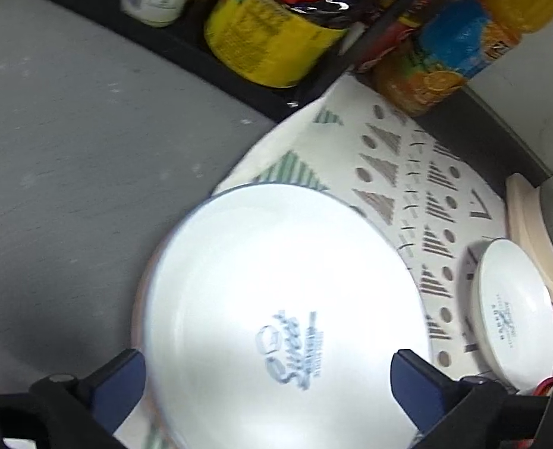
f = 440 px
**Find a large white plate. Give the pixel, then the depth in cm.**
[275, 305], 28.5cm

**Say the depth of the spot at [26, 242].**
Its depth is about 23.1cm.

